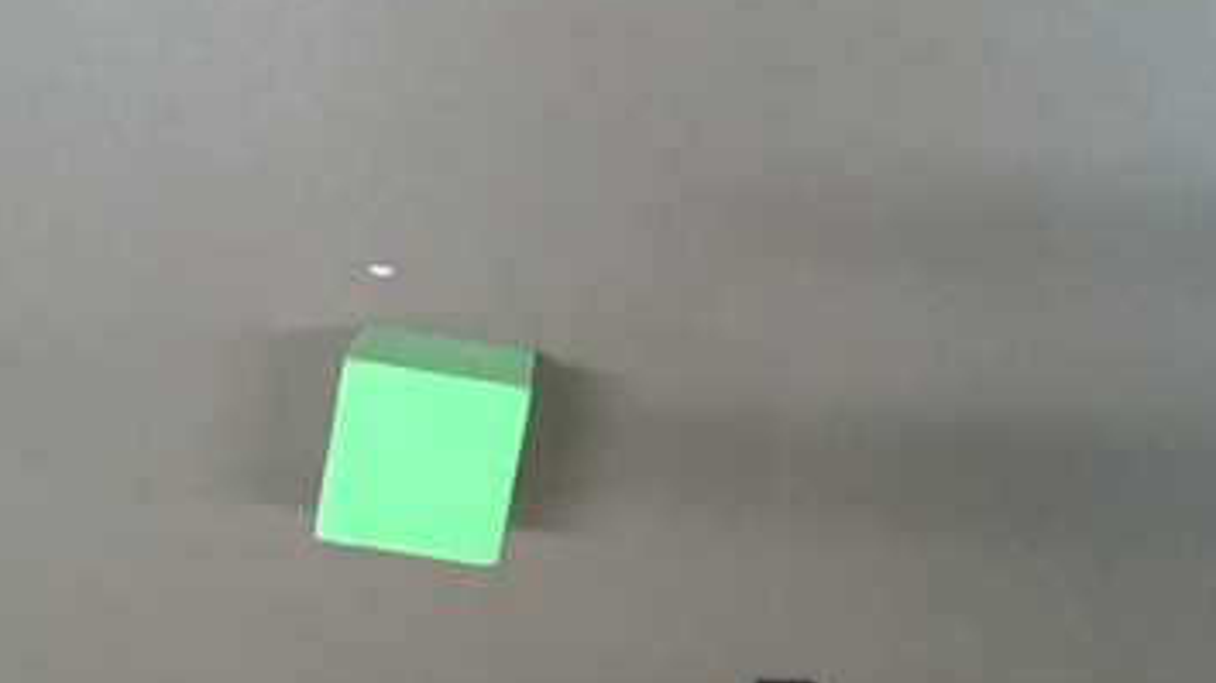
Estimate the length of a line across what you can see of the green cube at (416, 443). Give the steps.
Physical size ≈ 6.0 cm
Edges: (332, 428), (522, 463)
Apparent size = √((522 - 332)² + (463 - 428)²) = 193 px
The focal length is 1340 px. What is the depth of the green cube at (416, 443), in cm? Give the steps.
Depth = focal length · physical size / apparent size = 1340 · 6.0 / 193 = 41.7 cm
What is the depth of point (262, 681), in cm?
49.6
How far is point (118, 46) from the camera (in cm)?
47.2
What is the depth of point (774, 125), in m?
0.456
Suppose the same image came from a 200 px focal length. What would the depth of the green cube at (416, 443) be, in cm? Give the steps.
Depth = focal length · physical size / apparent size = 200 · 6.0 / 193 = 6.2 cm
